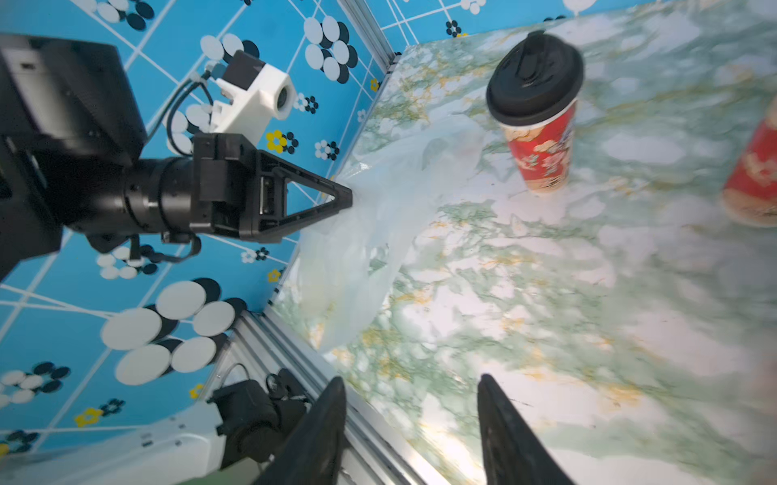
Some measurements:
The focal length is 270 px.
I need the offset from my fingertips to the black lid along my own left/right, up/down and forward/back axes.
12.1 cm right; 9.6 cm up; 22.7 cm forward.
